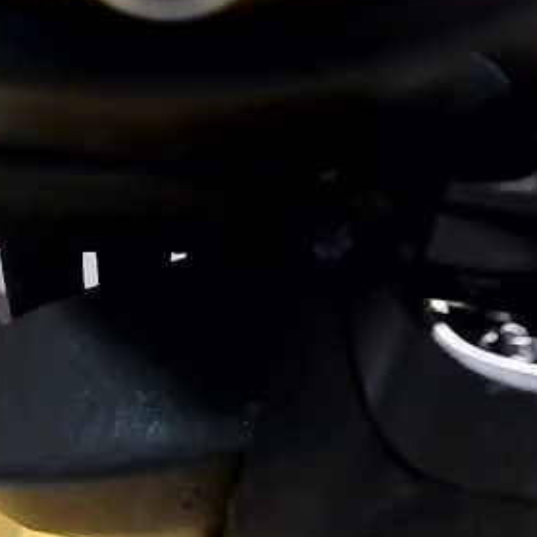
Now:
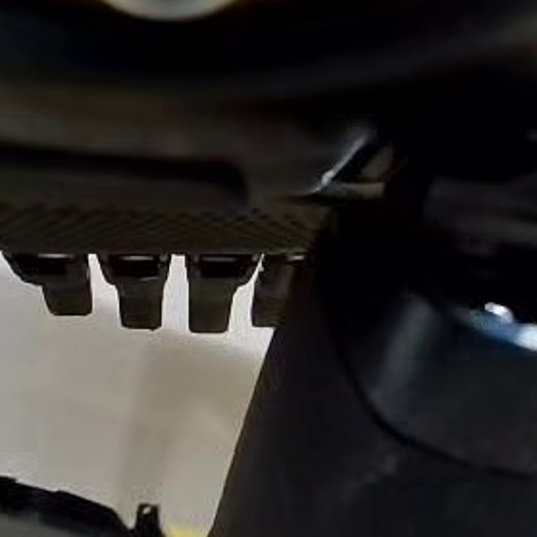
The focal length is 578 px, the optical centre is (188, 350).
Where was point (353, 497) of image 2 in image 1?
on the gripper
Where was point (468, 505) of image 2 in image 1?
on the gripper
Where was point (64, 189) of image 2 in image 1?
on the gripper
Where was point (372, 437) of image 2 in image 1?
on the gripper
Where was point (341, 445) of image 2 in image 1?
on the gripper
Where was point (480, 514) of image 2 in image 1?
on the gripper
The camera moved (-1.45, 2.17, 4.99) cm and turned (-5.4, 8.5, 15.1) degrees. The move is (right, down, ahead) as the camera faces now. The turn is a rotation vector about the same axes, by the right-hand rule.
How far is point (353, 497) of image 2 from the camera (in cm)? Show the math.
In image 1: it moves with the camera, so can't triangulate
Estimated depth ≈ 6.4 cm
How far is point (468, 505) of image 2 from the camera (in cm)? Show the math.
In image 1: it moves with the camera, so can't triangulate
Estimated depth ≈ 6.1 cm
